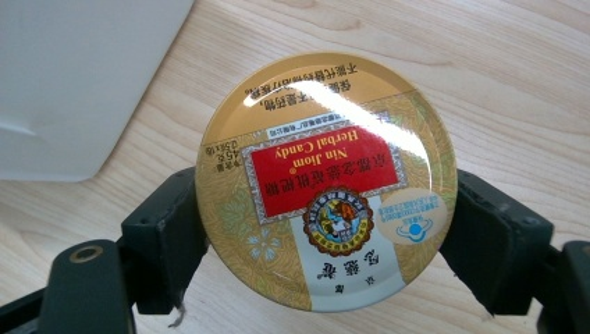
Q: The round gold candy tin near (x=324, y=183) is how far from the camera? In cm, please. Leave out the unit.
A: 7.3
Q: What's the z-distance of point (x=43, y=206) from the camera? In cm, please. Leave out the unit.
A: 19.6
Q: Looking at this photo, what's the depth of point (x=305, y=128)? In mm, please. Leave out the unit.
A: 73
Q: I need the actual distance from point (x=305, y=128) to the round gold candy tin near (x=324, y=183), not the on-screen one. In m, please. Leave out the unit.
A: 0.014
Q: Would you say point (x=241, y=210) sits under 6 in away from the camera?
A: yes
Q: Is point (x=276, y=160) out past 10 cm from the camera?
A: no
